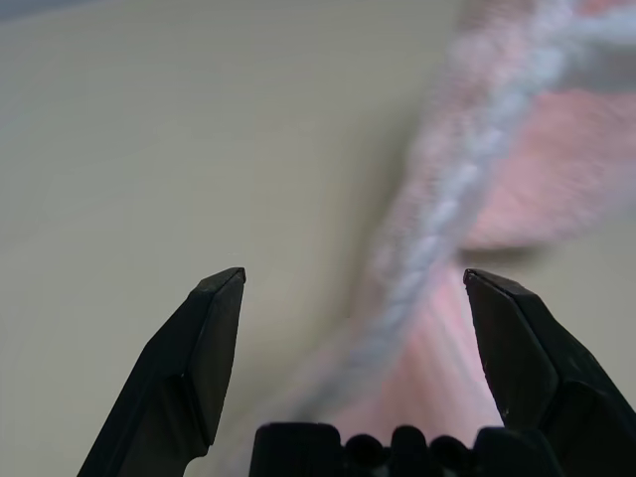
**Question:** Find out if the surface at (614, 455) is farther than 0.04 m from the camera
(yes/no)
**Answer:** yes

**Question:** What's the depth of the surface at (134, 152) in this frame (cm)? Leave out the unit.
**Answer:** 40.6

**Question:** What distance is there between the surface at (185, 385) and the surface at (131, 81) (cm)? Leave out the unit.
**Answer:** 55.4

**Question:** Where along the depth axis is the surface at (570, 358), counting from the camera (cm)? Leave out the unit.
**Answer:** 7.6

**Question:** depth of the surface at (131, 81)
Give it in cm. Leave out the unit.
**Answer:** 52.0

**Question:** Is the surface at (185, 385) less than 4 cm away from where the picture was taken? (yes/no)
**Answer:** no

